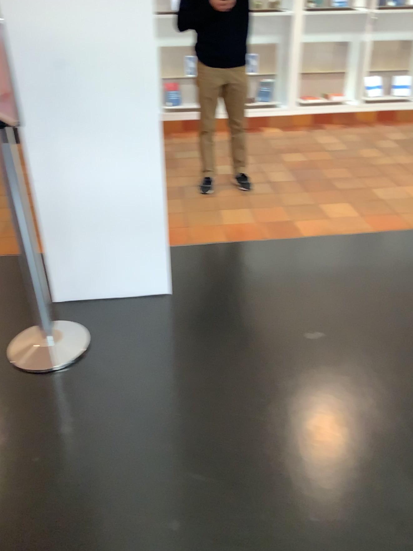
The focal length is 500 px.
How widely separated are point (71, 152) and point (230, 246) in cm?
124

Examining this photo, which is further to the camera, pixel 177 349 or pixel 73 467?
pixel 177 349

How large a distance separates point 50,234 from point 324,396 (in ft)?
4.82

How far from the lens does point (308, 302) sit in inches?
102

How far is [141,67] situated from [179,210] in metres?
1.60

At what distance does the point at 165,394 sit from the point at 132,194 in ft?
3.09

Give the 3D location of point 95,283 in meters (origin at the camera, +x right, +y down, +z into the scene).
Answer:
(-0.58, 0.04, 2.58)

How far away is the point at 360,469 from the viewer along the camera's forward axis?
5.62 ft

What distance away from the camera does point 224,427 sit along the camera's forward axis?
1.87 m

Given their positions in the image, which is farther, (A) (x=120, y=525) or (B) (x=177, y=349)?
(B) (x=177, y=349)

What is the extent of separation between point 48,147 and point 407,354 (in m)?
1.85

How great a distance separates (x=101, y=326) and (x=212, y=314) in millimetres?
548

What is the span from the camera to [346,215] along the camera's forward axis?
11.5 ft

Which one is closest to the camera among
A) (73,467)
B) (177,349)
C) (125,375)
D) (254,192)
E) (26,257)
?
(73,467)

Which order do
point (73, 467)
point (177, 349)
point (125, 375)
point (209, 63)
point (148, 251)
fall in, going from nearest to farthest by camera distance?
point (73, 467), point (125, 375), point (177, 349), point (148, 251), point (209, 63)

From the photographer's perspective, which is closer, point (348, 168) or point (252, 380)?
point (252, 380)

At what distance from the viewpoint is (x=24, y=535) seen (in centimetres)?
152

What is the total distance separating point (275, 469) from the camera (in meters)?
1.71

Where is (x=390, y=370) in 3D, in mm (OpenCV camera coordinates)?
(785, 405, 2134)

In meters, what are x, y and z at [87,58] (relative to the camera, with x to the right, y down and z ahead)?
(-0.49, -0.90, 2.02)

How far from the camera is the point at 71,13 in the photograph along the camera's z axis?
1929 millimetres

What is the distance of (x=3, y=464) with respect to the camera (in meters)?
1.73

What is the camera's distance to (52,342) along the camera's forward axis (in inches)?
88.5
